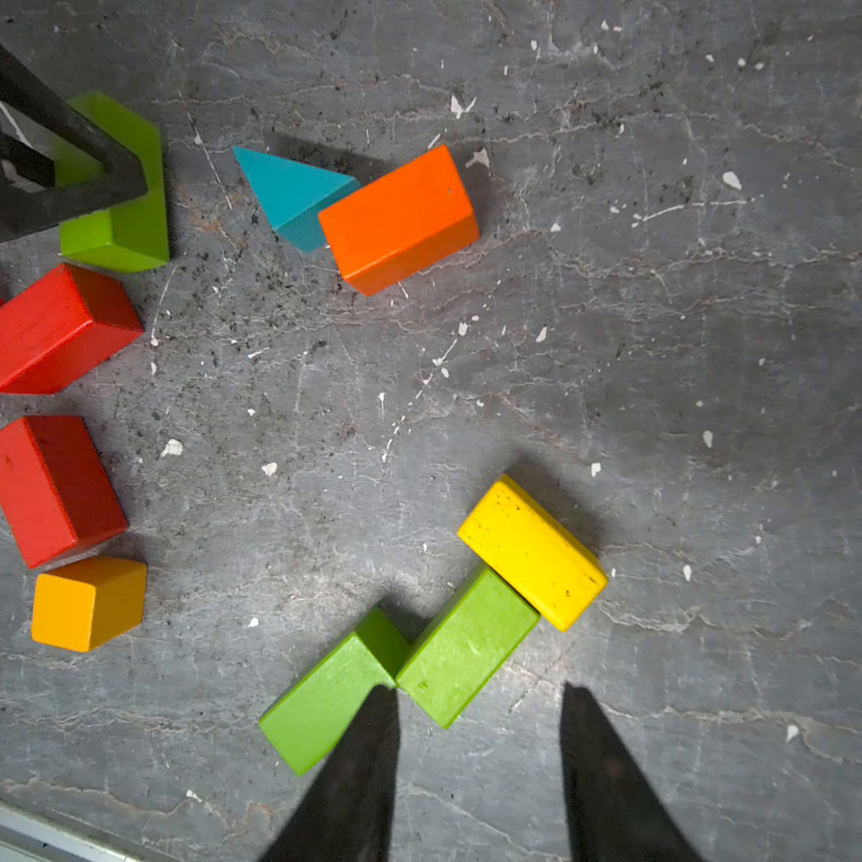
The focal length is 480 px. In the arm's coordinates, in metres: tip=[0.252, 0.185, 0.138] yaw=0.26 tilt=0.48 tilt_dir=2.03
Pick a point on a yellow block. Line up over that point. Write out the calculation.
Yellow block: pixel (536, 554)
Going straight down, the gripper lands at: (516, 566)
Offset right in the picture ~ 0.009 m
Offset up in the picture ~ 0.005 m
Picture right, in the arm's axes = (cos(yaw), sin(yaw)) = (cos(0.26), sin(0.26)) = (0.966, 0.257)
Picture up, in the arm's axes = (-sin(yaw), cos(yaw)) = (-0.257, 0.966)
Move = offset right * picture right + offset up * picture up = 0.009 * (0.966, 0.257) + 0.005 * (-0.257, 0.966) = (0.007, 0.007) m
Goal = tip + move = (0.252, 0.185) + (0.007, 0.007) = (0.259, 0.192) m
Length of the move = sqrt(0.007**2 + 0.007**2) = 0.010 m
Lined up to begin with (within 0.02 m)? 0.010 < 0.02, so yes
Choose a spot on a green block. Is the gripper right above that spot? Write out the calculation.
Green block: pixel (483, 623)
Going straight down, the gripper lands at: (516, 566)
Offset right in the picture ~ -0.013 m
Offset up in the picture ~ -0.022 m
Picture right, in the arm's axes = (cos(yaw), sin(yaw)) = (cos(0.26), sin(0.26)) = (0.966, 0.257)
Picture up, in the arm's axes = (-sin(yaw), cos(yaw)) = (-0.257, 0.966)
Move = offset right * picture right + offset up * picture up = -0.013 * (0.966, 0.257) + (-0.022) * (-0.257, 0.966) = (-0.007, -0.025) m
Goal = tip + move = (0.252, 0.185) + (-0.007, -0.025) = (0.245, 0.160) m
Length of the move = sqrt((-0.007)**2 + (-0.025)**2) = 0.026 m
Lined up (within 0.02 m)? 0.026 >= 0.02, so no
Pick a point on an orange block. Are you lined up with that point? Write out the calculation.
Orange block: pixel (402, 223)
Going straight down, the gripper lands at: (516, 566)
Offset right in the picture ~ -0.046 m
Offset up in the picture ~ 0.129 m
Picture right, in the arm's axes = (cos(yaw), sin(yaw)) = (cos(0.26), sin(0.26)) = (0.966, 0.257)
Picture up, in the arm's axes = (-sin(yaw), cos(yaw)) = (-0.257, 0.966)
Move = offset right * picture right + offset up * picture up = -0.046 * (0.966, 0.257) + 0.129 * (-0.257, 0.966) = (-0.078, 0.113) m
Goal = tip + move = (0.252, 0.185) + (-0.078, 0.113) = (0.174, 0.298) m
Length of the move = sqrt((-0.078)**2 + 0.113**2) = 0.137 m
Lined up (within 0.02 m)? 0.137 >= 0.02, so no
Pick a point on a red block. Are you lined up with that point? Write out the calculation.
Red block: pixel (72, 321)
Going straight down, the gripper lands at: (516, 566)
Offset right in the picture ~ -0.195 m
Offset up in the picture ~ 0.095 m
Picture right, in the arm's axes = (cos(yaw), sin(yaw)) = (cos(0.26), sin(0.26)) = (0.966, 0.257)
Picture up, in the arm's axes = (-sin(yaw), cos(yaw)) = (-0.257, 0.966)
Move = offset right * picture right + offset up * picture up = -0.195 * (0.966, 0.257) + 0.095 * (-0.257, 0.966) = (-0.213, 0.042) m
Goal = tip + move = (0.252, 0.185) + (-0.213, 0.042) = (0.039, 0.227) m
Length of the move = sqrt((-0.213)**2 + 0.042**2) = 0.217 m
Lined up (within 0.02 m)? 0.217 >= 0.02, so no
